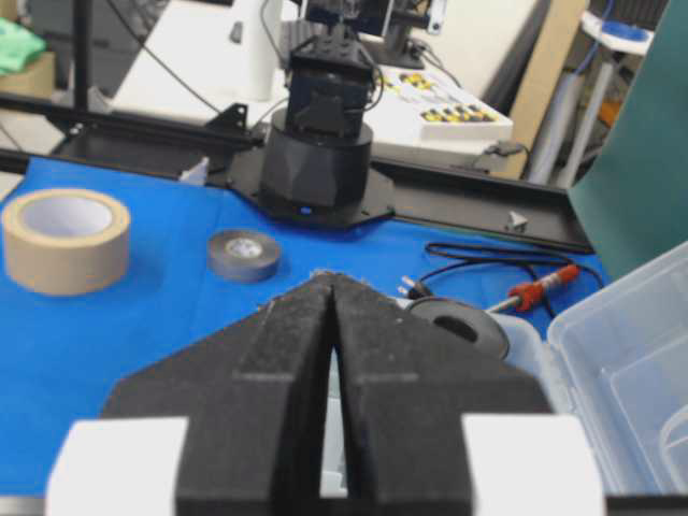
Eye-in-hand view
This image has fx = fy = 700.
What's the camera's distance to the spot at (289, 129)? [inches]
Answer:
28.9in
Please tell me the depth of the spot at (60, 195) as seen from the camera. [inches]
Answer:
25.0in
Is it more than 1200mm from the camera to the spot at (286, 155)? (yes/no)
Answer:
No
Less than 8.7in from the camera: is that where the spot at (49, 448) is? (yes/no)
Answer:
No
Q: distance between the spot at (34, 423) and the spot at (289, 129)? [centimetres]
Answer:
39.2cm
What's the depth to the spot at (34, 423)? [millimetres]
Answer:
476mm
